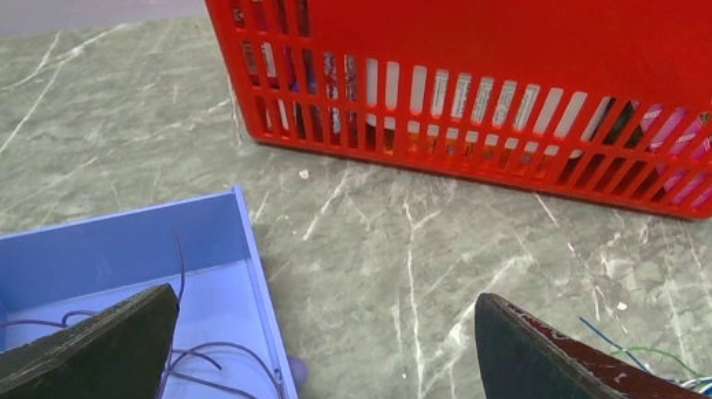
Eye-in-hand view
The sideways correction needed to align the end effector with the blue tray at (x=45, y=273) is 7.2 in left.
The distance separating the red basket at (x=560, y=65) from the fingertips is 10.2 in.
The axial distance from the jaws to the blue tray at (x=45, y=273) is 4.4 in.
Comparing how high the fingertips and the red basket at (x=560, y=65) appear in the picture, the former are lower.
